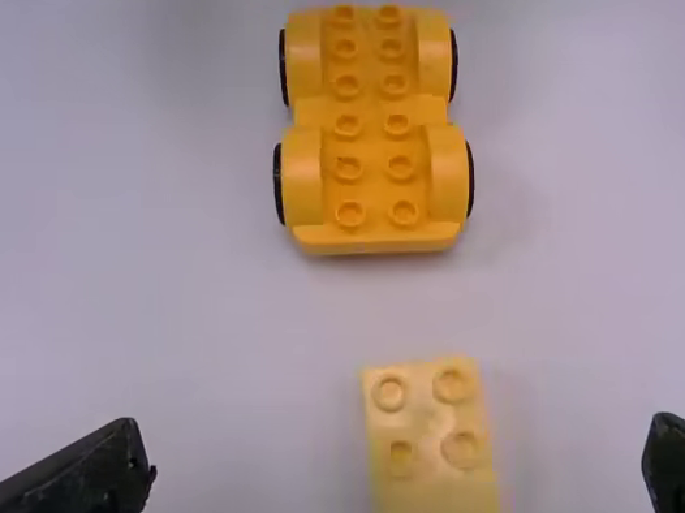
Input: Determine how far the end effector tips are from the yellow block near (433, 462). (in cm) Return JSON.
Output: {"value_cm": 4.0}
